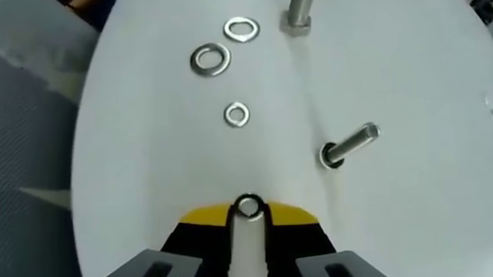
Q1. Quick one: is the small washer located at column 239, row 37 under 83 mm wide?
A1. yep

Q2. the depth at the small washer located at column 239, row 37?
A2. It's about 189 mm away.

